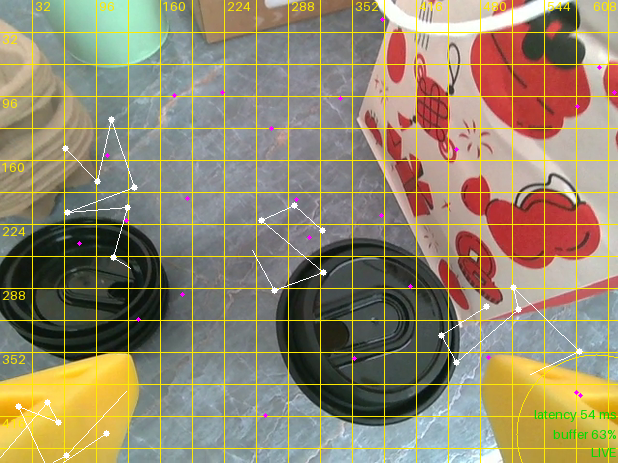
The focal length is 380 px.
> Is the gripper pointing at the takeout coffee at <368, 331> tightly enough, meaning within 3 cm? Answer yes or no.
no
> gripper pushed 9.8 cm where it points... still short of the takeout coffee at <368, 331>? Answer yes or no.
no
